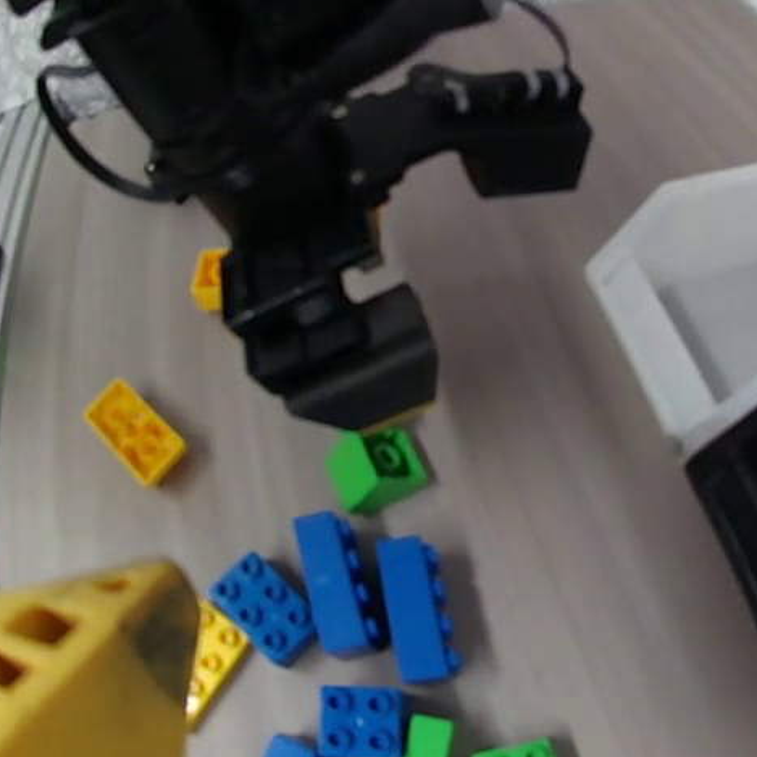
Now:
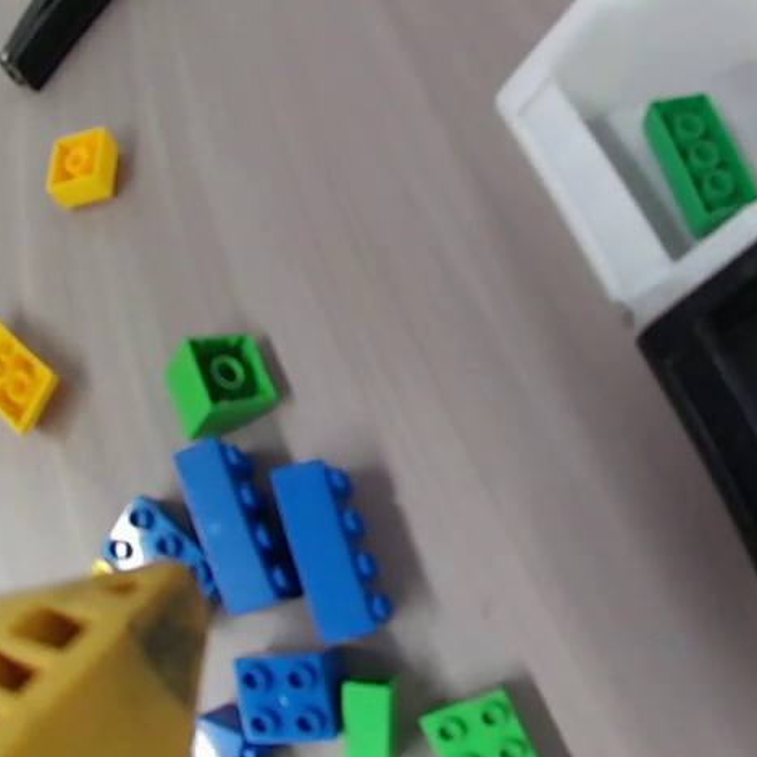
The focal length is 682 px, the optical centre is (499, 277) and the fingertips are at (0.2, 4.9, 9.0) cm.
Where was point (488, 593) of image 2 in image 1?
[542, 663]
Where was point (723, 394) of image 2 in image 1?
[750, 508]
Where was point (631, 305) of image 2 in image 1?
[681, 438]
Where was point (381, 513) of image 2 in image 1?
[460, 590]
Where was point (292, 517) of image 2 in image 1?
[391, 580]
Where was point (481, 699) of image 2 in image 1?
[527, 744]
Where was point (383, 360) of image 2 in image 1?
[475, 469]
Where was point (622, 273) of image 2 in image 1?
[676, 412]
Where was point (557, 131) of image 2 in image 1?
[633, 298]
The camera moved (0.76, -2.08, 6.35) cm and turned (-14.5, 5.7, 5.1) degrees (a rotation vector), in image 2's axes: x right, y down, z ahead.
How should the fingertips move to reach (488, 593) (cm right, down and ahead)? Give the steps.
Same point in image 1: (542, 663)
Lens distortion: too large to triangulate
Depth by eye ≈ 23.4 cm
Right of the camera ≈ -0.4 cm
Down from the camera ≈ 11.8 cm
Offset = (right, down, depth) - fingertips = (-0.4, 11.8, 23.4) - (0.2, 4.9, 9.0) = (-0.6, 6.9, 14.4) cm
Is that point where the fingertips would close? no
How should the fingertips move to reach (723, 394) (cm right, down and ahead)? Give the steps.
Same point in image 1: (750, 508)
Lens distortion: too large to triangulate
Depth by eye ≈ 22.5 cm
Right of the camera ≈ 7.9 cm
Down from the camera ≈ 4.1 cm
Offset = (right, down, depth) - fingertips = (7.9, 4.1, 22.5) - (0.2, 4.9, 9.0) = (7.7, -0.8, 13.5) cm
Is that point where the fingertips would close? no
